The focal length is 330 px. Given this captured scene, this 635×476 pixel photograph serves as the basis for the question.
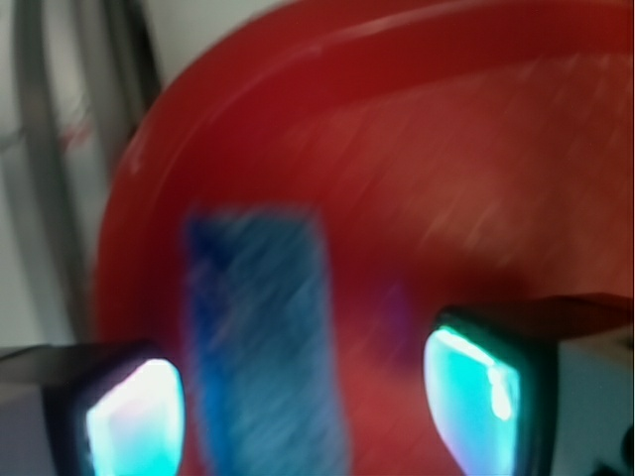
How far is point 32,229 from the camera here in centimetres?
8.5

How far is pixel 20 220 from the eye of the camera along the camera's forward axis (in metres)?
0.084

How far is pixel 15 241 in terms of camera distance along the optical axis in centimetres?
8.5

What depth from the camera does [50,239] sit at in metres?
0.085

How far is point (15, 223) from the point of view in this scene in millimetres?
84

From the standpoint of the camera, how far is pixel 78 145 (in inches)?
3.24

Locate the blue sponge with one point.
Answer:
(263, 338)
